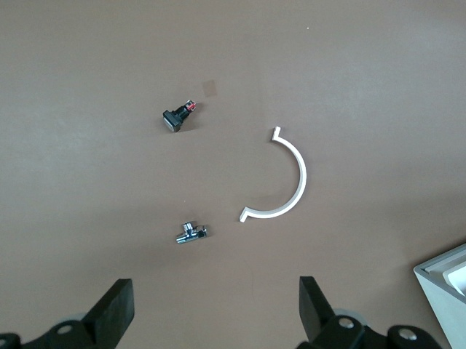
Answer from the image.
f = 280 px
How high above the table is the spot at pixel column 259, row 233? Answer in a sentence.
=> Its height is 0 mm.
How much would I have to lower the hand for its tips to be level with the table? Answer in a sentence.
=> I'd estimate 397 mm.
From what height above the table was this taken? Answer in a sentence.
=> The camera is at 554 mm.
